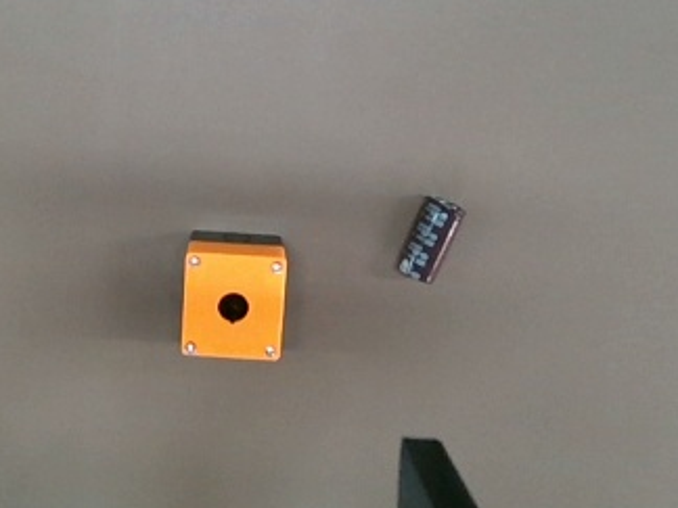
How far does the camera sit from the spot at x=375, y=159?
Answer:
0.62m
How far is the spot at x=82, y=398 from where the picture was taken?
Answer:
0.65m
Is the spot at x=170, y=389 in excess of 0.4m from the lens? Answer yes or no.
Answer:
yes
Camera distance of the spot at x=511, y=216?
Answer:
0.65m
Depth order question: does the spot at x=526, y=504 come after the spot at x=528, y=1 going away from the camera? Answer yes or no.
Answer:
yes
